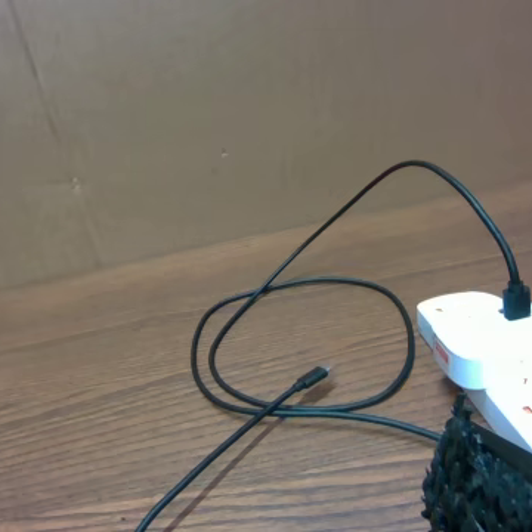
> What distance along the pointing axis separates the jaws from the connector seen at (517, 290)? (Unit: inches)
7.0
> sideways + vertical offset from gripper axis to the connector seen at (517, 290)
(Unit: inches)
7.2 to the right / 2.3 down
